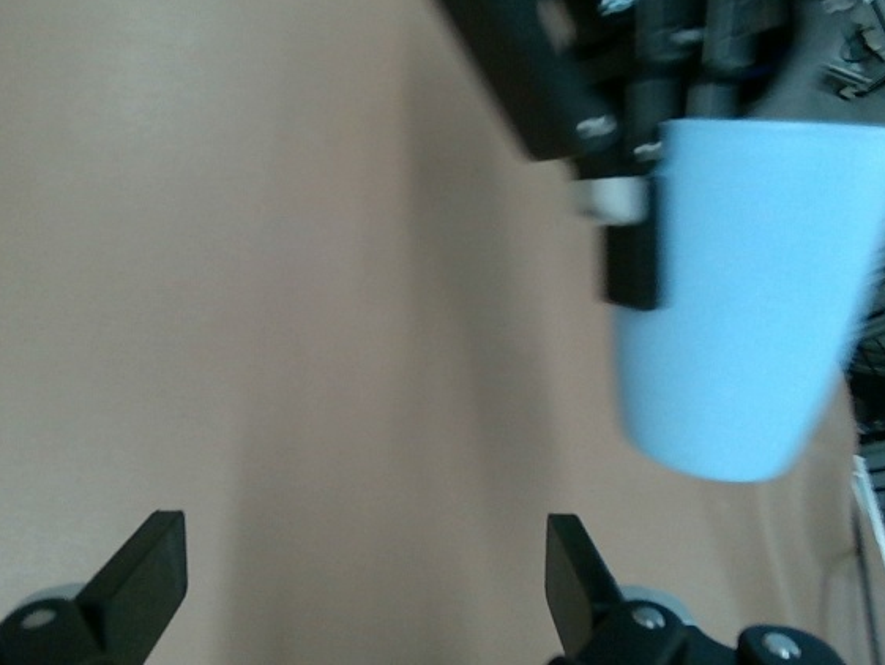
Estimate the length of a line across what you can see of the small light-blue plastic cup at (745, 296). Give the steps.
Physical span ~ 10.7 cm
Edges: (698, 476), (791, 121)
Span in pixels = sqrt((791 - 698)**2 + (476 - 121)**2) = 367 px
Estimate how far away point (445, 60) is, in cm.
74.0
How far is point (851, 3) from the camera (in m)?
0.17
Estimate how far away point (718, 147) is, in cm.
16.0
